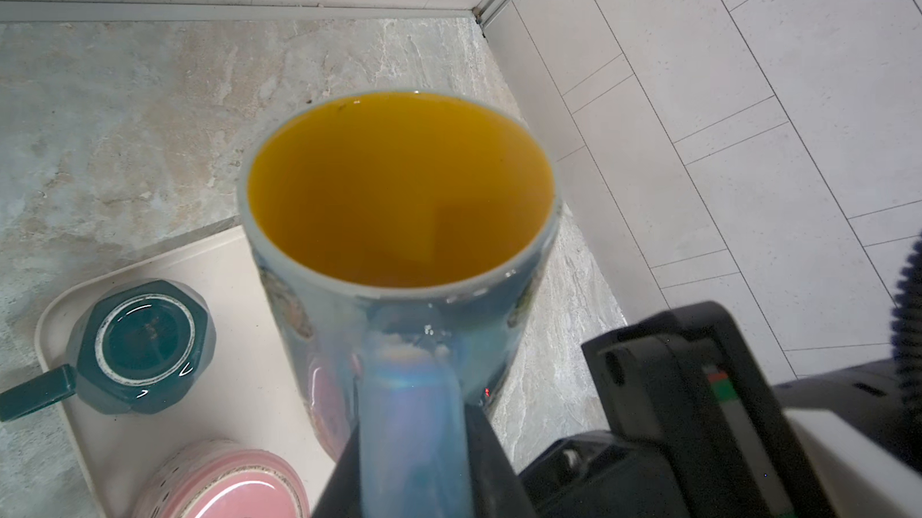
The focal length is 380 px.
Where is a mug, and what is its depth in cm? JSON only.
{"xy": [142, 342], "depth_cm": 21.9}
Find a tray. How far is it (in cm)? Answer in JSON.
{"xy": [241, 404], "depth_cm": 33.0}
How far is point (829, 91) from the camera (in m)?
0.488
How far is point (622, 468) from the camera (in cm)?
8.2
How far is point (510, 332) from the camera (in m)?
0.102
